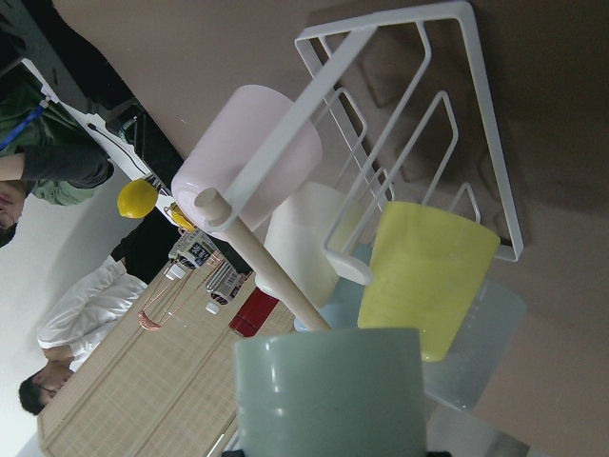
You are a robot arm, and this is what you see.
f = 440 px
1. camera to the surface at (345, 364) distance pls
(in m) Roughly is fine. Number only.
0.12
2. Checking: how far is the surface at (134, 213) from my camera right now (m)? Roughly is fine. Number only.
0.85
3. For this image, is the surface at (557, 205) less than 0.6 m away from the camera? Answer yes or no.
yes
4. So how far away from us is the surface at (428, 257) in this picture (m)? Roughly is fine. Number only.
0.25
5. Is the surface at (241, 367) nearer to the point the photo was taken from than the surface at (380, 275)? Answer yes or no.
yes
6. Determine whether the surface at (211, 35) is located at a distance greater than 0.8 m from the camera. Answer yes or no.
no
